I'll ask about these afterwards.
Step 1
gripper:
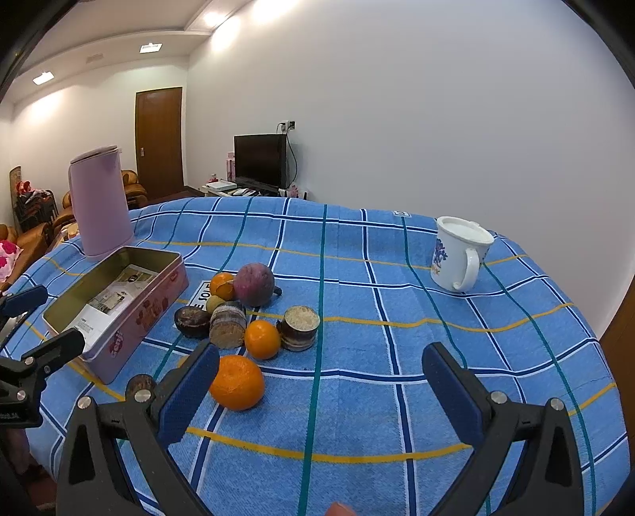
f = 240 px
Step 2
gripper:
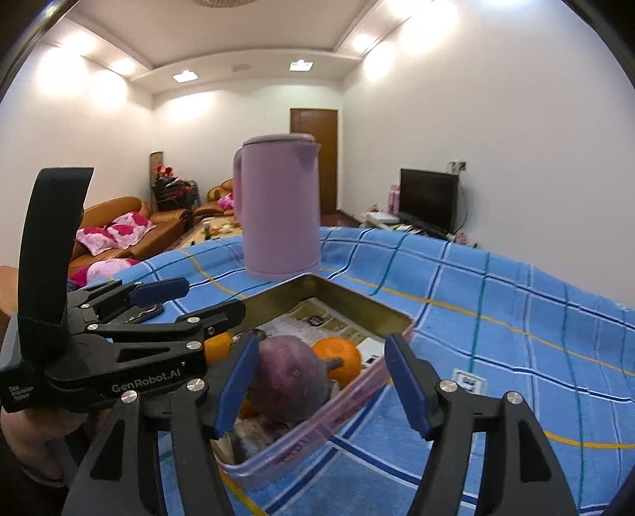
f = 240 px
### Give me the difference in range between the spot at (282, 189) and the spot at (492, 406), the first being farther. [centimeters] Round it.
28cm.

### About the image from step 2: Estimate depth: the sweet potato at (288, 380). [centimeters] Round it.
11cm.

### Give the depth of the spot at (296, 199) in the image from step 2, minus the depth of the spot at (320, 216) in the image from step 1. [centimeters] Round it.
-10cm.

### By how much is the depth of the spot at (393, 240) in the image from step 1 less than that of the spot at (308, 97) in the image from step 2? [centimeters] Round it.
312cm.

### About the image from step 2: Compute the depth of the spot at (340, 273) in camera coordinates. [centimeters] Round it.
41cm.

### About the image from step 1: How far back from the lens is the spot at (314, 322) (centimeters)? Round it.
23cm.

